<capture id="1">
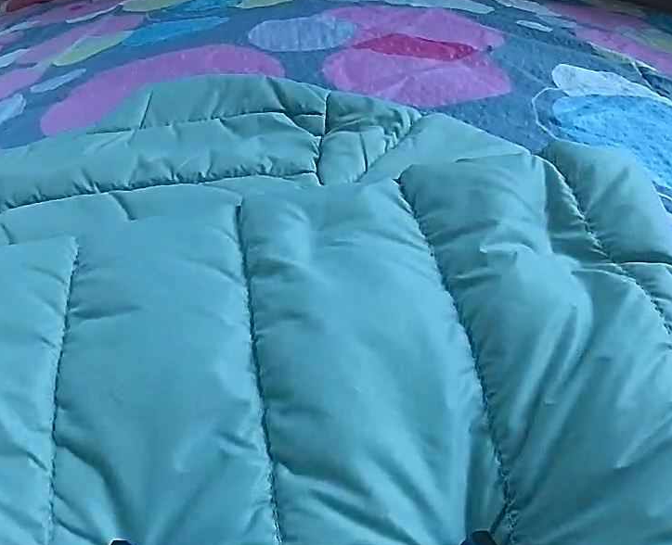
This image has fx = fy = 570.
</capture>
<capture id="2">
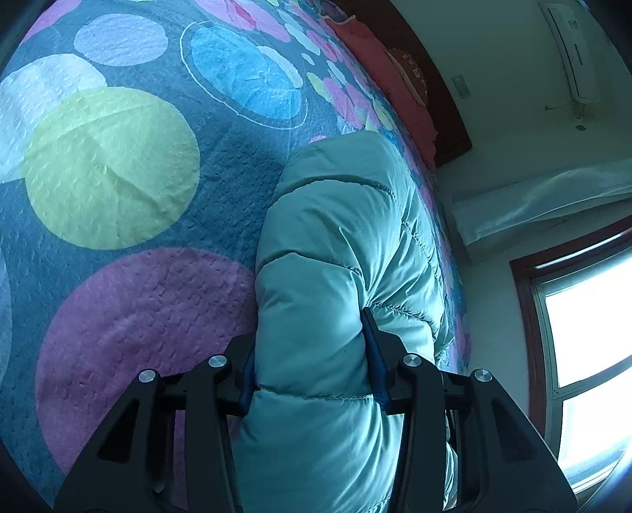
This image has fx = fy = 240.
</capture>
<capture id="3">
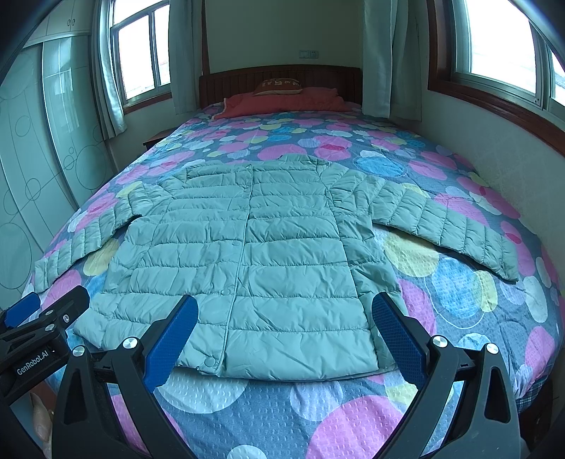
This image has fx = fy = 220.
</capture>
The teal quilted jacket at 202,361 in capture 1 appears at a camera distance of 13.8 cm.
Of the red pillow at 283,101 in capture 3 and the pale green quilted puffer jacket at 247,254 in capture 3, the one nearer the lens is the pale green quilted puffer jacket.
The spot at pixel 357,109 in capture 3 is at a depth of 135.1 cm.
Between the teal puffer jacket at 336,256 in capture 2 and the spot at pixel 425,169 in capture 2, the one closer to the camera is the teal puffer jacket at 336,256 in capture 2.
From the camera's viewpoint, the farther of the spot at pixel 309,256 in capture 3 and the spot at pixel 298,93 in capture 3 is the spot at pixel 298,93 in capture 3.
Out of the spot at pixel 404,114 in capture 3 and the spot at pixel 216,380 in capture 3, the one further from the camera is the spot at pixel 404,114 in capture 3.
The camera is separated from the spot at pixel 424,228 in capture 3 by 33.2 cm.
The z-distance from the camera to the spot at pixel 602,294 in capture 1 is 14.2 cm.
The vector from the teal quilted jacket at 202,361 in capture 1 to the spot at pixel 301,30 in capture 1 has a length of 35.4 cm.
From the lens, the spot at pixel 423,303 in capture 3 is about 24.7 cm away.
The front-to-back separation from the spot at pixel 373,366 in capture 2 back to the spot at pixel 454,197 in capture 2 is 129.0 cm.
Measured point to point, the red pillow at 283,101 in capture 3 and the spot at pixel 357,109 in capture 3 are 55.9 cm apart.
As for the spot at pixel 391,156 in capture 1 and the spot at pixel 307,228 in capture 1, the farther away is the spot at pixel 391,156 in capture 1.
